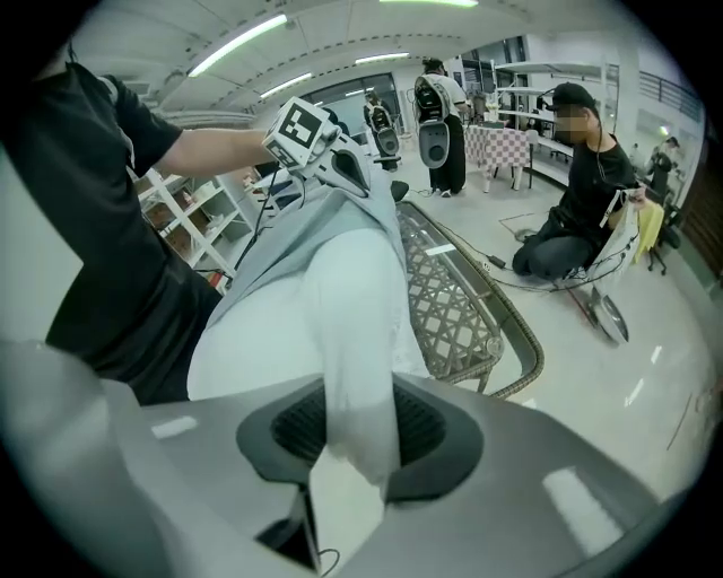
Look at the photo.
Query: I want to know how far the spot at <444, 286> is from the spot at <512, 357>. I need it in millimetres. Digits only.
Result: 178
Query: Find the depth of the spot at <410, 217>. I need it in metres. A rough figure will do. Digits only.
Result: 0.51
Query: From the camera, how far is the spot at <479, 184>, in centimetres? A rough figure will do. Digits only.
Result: 186
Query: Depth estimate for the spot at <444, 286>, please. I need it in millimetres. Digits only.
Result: 324
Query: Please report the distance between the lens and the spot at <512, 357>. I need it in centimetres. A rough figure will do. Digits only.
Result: 20
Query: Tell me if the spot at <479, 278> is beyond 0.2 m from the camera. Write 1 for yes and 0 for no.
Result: 1
